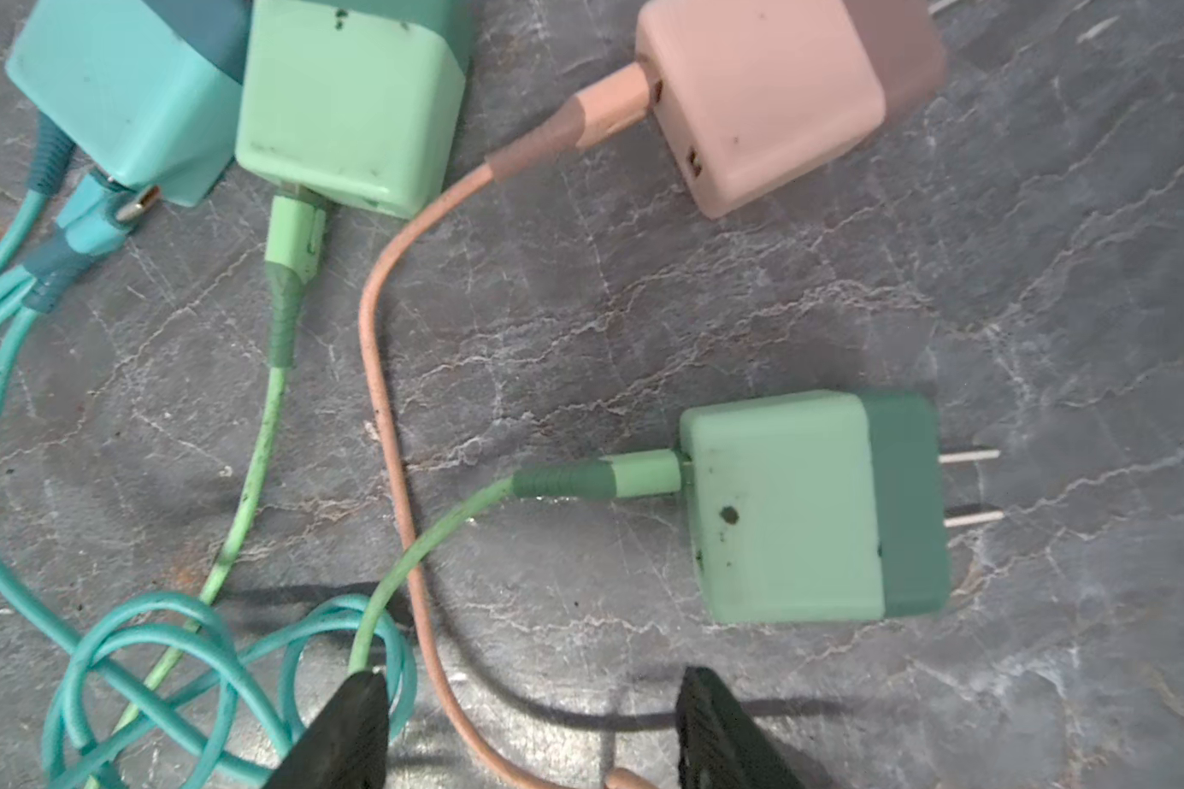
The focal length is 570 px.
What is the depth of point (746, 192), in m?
0.116
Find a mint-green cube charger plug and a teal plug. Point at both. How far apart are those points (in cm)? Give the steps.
Mint-green cube charger plug: at (814, 476), depth ≈ 11.2 cm
Teal plug: at (130, 49), depth ≈ 12.3 cm
Offset across the image ≈ 16.4 cm
Depth offset = 12.3 − 11.2 = 1.1 cm
Distance = √(offset across the image² + depth offset²) = √(16.4² + 1.1²) = 16.4 cm
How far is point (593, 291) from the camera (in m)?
0.141
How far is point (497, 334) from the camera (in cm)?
14.4
